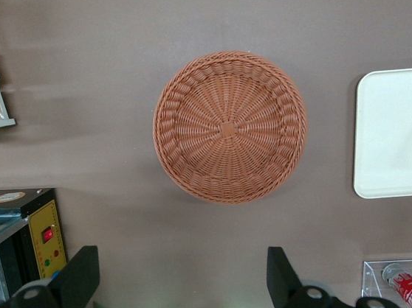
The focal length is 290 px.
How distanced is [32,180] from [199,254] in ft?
1.367

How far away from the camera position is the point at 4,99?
1.980ft

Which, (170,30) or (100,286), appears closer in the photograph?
(170,30)

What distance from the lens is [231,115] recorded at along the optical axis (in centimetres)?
58.0

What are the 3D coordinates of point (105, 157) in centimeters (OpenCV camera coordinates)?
(-22.0, 0.9, 62.4)

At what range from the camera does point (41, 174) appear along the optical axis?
25.07 inches

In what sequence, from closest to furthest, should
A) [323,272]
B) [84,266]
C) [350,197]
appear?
1. [84,266]
2. [350,197]
3. [323,272]

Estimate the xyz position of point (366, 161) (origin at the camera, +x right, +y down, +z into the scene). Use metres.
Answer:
(0.341, 0.017, 0.604)

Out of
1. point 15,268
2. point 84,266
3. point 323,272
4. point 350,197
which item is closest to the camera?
point 84,266

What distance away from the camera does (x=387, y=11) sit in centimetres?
54.4

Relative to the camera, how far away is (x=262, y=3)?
1.798ft

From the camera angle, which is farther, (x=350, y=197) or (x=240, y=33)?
(x=350, y=197)

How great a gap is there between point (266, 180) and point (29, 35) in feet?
1.838

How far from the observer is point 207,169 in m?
0.607

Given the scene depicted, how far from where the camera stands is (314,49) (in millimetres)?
563

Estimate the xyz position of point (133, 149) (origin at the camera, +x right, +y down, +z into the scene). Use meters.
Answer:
(-0.157, -0.010, 0.618)

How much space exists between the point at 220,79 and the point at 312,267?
1.577 feet

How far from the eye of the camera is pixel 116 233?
0.662m

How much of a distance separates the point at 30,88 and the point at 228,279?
2.008 ft

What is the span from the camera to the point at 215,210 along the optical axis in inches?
25.26

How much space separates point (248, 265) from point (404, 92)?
1.628ft

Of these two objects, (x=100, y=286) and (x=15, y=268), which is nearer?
(x=15, y=268)

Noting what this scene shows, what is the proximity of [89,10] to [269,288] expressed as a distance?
605mm
